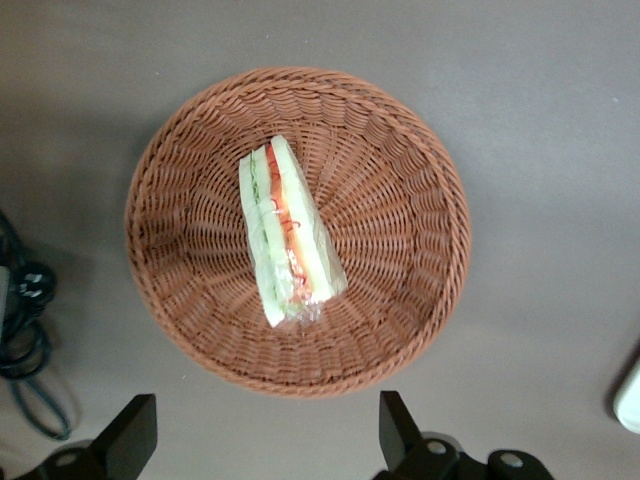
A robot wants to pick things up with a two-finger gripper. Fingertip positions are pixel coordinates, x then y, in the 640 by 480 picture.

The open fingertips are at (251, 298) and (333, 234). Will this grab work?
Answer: Yes

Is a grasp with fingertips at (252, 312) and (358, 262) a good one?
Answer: Yes

